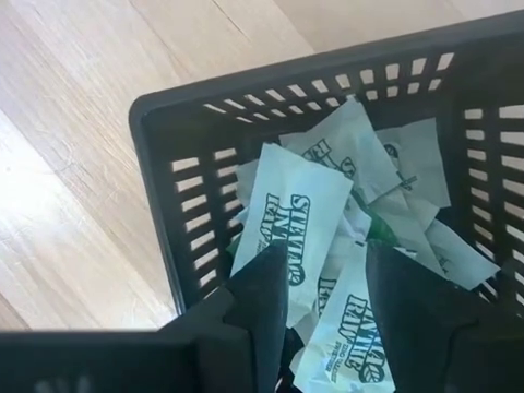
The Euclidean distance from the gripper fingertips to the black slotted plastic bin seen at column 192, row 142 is 6 cm.
